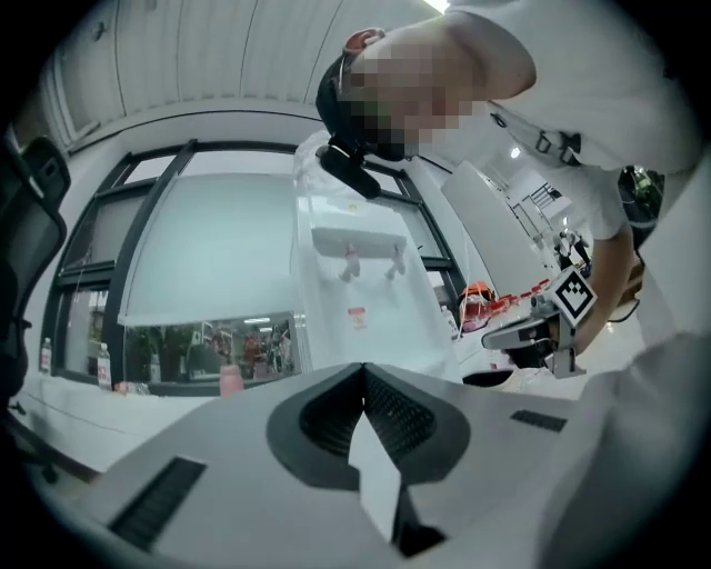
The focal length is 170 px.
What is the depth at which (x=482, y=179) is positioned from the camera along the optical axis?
1237 millimetres

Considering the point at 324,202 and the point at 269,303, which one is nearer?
the point at 324,202

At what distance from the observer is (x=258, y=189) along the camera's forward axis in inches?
43.56

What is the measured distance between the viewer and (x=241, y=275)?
0.85 meters

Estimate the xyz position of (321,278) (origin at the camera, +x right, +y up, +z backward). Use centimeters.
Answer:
(-7.3, 0.9, -31.0)

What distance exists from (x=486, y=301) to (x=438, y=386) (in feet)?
4.79

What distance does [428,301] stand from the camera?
0.36m

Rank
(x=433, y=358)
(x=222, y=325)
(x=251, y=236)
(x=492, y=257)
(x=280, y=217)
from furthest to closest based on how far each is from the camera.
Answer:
(x=492, y=257)
(x=280, y=217)
(x=251, y=236)
(x=222, y=325)
(x=433, y=358)

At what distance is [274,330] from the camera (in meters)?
0.81

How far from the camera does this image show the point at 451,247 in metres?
1.60

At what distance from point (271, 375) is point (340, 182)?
89.9 cm

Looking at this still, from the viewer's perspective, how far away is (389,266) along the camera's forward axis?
39.3 cm

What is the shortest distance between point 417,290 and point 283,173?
1.60 meters

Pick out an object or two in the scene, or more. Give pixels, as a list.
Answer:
- window [211,267]

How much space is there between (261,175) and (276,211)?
49.5 centimetres

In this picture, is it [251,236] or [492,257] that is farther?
[492,257]

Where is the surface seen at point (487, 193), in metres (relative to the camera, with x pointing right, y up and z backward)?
(1.188, 0.841, -1.227)

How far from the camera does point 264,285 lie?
2.904ft
